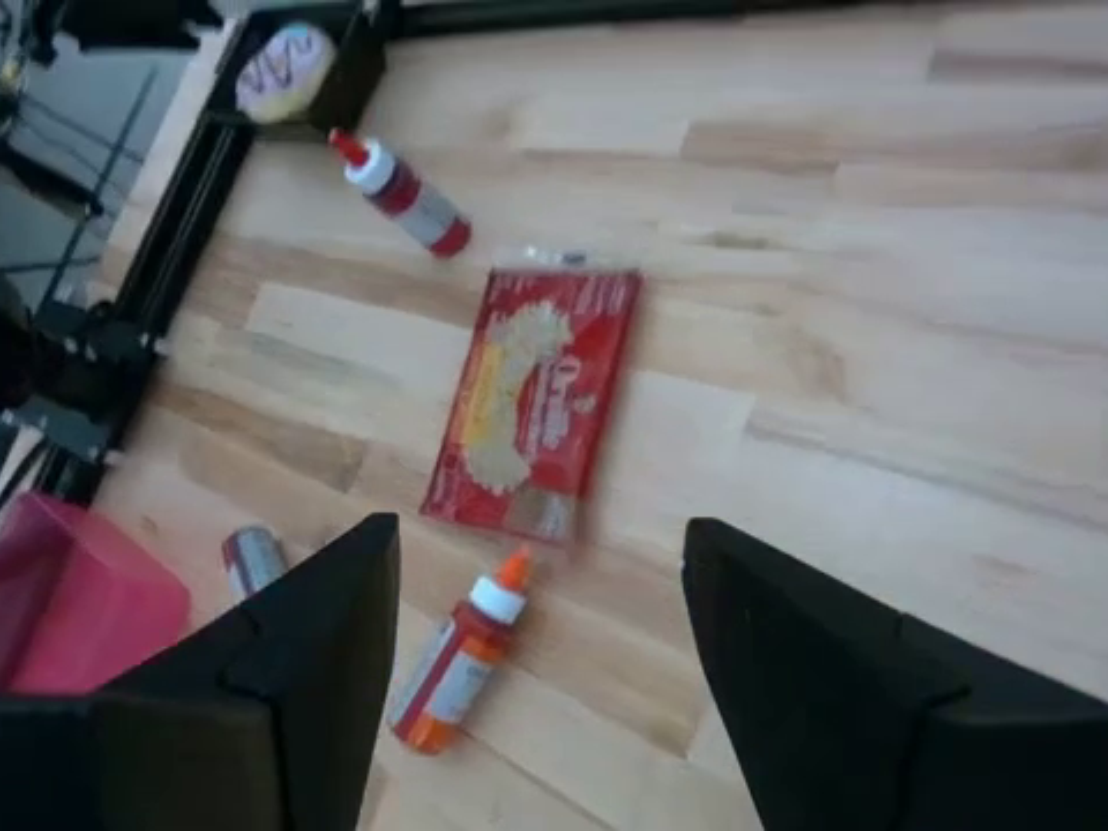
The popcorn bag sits 42 centimetres from the camera.
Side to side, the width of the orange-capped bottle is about 3 centimetres.
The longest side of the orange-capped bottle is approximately 11 centimetres.
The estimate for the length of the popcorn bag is 16 centimetres.
